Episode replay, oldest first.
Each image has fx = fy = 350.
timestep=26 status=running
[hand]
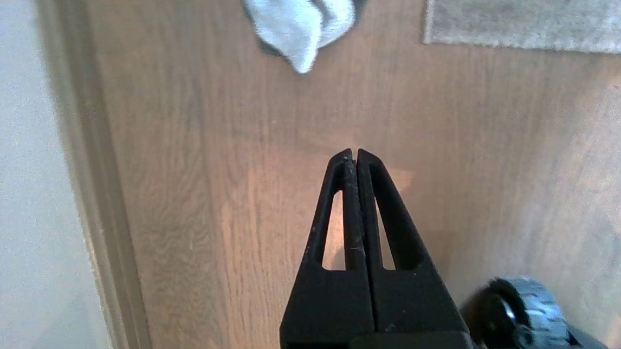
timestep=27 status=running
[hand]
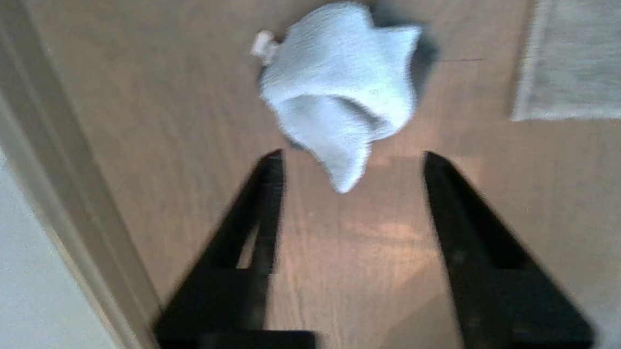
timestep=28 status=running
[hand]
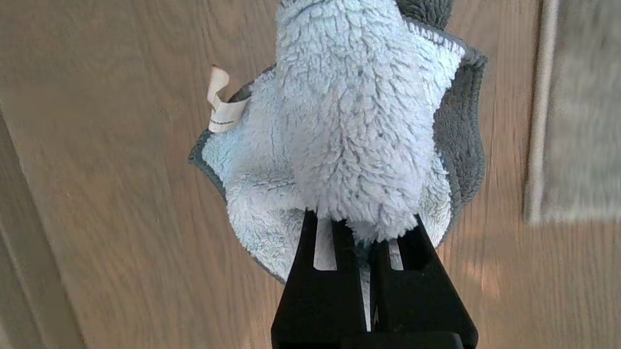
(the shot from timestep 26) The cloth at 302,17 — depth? Approx. 36.7 cm
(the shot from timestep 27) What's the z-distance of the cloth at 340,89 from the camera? Approx. 22.6 cm
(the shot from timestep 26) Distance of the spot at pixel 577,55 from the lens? Approx. 45.0 cm
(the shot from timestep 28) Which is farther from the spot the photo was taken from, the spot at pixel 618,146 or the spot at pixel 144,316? The spot at pixel 144,316
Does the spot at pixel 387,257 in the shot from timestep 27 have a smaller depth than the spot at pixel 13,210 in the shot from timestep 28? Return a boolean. False
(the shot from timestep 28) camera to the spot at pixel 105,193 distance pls Approx. 28.4 cm
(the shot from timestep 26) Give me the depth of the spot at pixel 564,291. Approx. 59.5 cm
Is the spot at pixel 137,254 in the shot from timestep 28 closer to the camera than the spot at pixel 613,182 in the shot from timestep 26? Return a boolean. True
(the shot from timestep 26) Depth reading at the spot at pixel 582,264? Approx. 57.4 cm
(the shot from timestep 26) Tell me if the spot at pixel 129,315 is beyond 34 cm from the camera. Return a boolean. True
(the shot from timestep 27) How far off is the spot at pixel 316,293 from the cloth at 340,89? Approx. 30.6 cm
